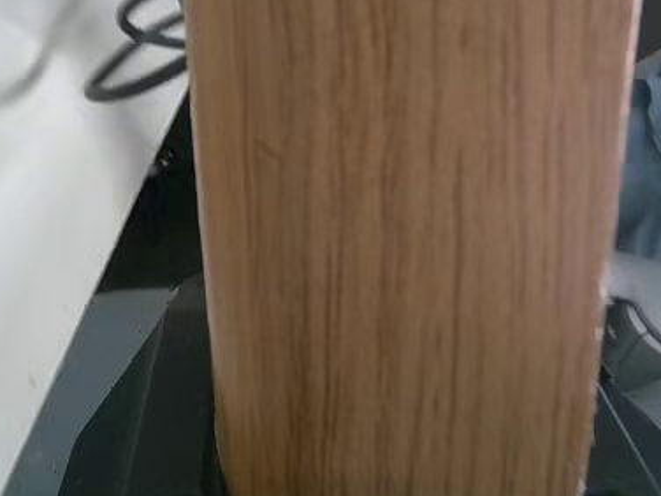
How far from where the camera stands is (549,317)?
2.26 inches

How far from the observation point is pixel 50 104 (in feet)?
0.975

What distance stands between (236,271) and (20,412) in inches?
8.41

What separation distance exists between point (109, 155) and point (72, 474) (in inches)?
12.27

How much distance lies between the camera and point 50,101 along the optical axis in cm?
29.8

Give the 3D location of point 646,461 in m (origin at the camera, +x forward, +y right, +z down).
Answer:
(0.068, 0.030, 0.020)

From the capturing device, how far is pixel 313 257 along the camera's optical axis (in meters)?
0.055

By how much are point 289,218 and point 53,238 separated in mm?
253

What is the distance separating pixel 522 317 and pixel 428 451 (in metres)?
0.013

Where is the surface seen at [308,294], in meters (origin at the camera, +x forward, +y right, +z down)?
(0.056, -0.002, 0.004)

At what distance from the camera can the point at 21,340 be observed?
0.803ft

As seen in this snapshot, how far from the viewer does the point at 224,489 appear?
0.060 m

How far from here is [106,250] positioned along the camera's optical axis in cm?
33.1

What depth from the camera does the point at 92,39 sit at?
0.350m

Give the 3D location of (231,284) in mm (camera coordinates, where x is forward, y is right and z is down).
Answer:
(56, -8, 3)

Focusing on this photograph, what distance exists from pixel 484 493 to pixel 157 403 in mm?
30

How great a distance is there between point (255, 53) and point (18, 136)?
24.5 cm

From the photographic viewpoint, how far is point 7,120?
26.0cm
